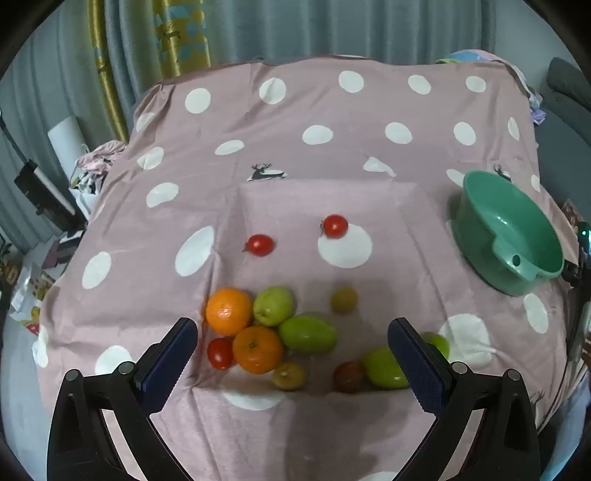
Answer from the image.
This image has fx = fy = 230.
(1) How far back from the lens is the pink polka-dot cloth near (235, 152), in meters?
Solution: Somewhere near 0.451 m.
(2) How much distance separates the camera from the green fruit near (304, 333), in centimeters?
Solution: About 18.3 cm.
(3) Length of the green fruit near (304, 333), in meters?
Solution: I'd put the green fruit near (304, 333) at 0.050 m.
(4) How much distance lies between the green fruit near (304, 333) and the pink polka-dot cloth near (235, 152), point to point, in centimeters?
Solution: That's roughly 41.4 cm.
